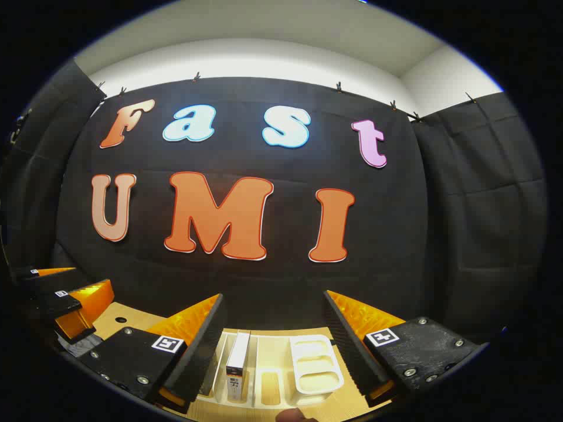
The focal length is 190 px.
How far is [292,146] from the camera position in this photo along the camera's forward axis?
681 millimetres

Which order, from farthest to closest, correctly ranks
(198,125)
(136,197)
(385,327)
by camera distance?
(198,125) → (136,197) → (385,327)

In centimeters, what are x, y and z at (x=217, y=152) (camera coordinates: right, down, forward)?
(-22.9, -24.8, 63.1)

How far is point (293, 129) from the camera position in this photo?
27.53 inches

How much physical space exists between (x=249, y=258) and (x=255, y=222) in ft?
0.471

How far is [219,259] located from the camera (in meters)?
0.602

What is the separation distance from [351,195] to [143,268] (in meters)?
0.879

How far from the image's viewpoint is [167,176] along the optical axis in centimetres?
58.4

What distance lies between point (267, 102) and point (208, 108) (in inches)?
10.45

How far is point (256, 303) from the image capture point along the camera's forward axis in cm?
62.6

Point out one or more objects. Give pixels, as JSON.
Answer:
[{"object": "white slotted plastic bookshelf", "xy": [315, 363]}]

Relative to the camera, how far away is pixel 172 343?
5.6cm

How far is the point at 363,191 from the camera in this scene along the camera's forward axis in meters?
0.711

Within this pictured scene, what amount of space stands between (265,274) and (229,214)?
0.270m

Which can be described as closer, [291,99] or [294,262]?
[294,262]

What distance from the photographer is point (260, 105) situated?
71.0 centimetres

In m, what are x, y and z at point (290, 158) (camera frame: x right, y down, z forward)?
(0.036, -0.220, 0.670)

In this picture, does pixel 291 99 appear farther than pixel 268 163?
Yes
